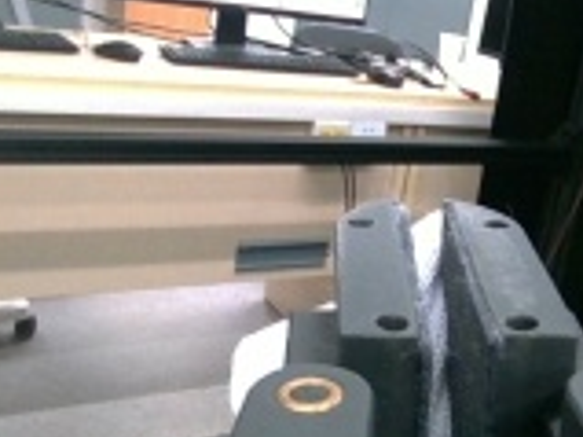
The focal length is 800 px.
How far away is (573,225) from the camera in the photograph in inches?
60.98

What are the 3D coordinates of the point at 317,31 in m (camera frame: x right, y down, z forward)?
(0.076, -0.528, 2.254)

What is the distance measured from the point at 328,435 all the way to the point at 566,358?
0.090 ft

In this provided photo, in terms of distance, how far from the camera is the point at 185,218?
1.600 m

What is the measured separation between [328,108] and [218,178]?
0.848 feet

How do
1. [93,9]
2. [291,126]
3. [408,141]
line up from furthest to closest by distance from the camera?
[93,9] → [291,126] → [408,141]

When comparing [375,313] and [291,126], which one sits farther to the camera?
[291,126]

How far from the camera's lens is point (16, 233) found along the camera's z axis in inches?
57.78

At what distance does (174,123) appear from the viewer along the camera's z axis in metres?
1.467

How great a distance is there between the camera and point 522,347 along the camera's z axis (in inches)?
2.99

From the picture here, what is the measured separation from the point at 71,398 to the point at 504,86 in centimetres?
114.3

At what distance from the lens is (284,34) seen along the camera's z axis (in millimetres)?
2099

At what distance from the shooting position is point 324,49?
6.791 feet

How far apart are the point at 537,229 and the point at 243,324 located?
36.71 inches

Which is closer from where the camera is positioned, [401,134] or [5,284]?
[5,284]

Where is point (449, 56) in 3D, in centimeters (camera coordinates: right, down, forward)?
(44.9, -45.7, 223.6)

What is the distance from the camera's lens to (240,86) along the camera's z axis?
159.4cm

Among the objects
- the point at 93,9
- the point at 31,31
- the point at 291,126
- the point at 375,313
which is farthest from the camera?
the point at 93,9

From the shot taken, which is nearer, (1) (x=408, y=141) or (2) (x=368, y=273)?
(2) (x=368, y=273)

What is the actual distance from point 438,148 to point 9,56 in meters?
0.808

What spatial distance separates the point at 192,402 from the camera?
1.833 m

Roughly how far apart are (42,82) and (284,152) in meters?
0.423

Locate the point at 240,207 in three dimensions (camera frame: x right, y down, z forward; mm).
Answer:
(-102, -22, 1642)
